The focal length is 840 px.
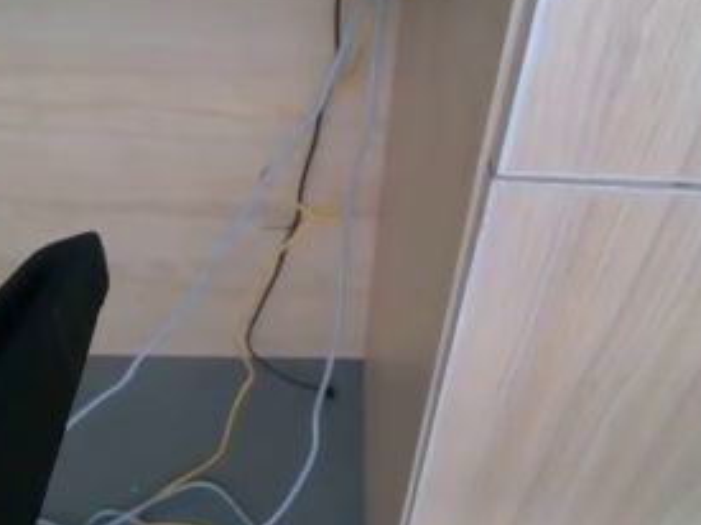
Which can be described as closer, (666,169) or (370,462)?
(666,169)

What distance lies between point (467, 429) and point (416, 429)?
0.05 m

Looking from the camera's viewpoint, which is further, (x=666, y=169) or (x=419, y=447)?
(x=419, y=447)

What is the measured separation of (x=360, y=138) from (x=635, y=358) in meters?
0.60

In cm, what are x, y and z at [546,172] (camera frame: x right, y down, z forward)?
(8.7, -3.9, 37.6)

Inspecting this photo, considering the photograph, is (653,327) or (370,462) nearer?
(653,327)

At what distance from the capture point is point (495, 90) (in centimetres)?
35.6

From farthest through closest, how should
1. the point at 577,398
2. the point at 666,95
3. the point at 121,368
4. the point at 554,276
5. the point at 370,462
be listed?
1. the point at 121,368
2. the point at 370,462
3. the point at 577,398
4. the point at 554,276
5. the point at 666,95

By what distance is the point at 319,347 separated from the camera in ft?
4.37

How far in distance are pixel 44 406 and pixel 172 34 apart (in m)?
0.89

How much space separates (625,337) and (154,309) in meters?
0.92

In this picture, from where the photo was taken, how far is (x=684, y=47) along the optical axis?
326 millimetres

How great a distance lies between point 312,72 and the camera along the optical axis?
3.185 ft

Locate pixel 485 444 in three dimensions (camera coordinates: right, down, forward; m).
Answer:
(0.092, 0.122, 0.565)

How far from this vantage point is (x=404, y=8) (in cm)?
83.9

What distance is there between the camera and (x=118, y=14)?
0.93m

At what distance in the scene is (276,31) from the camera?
36.90 inches

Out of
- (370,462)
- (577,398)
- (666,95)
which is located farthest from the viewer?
(370,462)

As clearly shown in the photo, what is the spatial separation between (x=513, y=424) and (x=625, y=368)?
0.09m

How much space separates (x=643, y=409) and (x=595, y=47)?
0.916 ft

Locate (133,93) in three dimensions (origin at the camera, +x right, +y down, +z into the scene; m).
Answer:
(-0.245, -0.193, 1.001)

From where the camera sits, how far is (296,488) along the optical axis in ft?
3.96

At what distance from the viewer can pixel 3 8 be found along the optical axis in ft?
3.04
